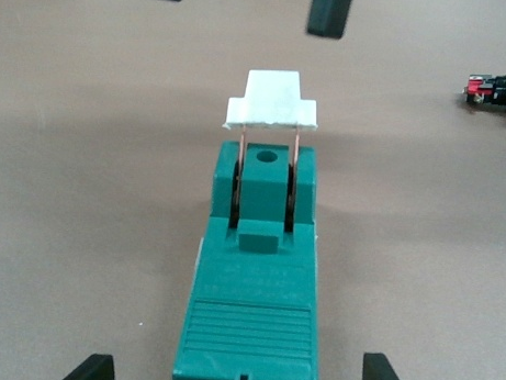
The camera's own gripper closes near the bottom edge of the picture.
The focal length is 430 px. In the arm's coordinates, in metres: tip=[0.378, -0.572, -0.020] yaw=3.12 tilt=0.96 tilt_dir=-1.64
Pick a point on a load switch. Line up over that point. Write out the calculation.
Load switch: at (253, 304)
Where the gripper would land: (237, 376)
Gap right in the picture ≈ 0.005 m
Gap up in the picture ≈ 0.003 m
Picture right, in the arm's axes = (cos(yaw), sin(yaw)) = (cos(3.12), sin(3.12)) = (-1.000, 0.022)
Picture up, in the arm's axes = (-sin(yaw), cos(yaw)) = (-0.022, -1.000)
Move = gap right × picture right + gap up × picture up = 0.005 × (-1.000, 0.022) + 0.003 × (-0.022, -1.000) = (-0.005, -0.003) m
New position = tip + move = (0.378, -0.572) + (-0.005, -0.003) = (0.373, -0.575) m
Distance to move = √((-0.005)² + (-0.003)²) = 0.006 m
Lined up to begin with (within 0.02 m)? 0.006 < 0.02, so yes
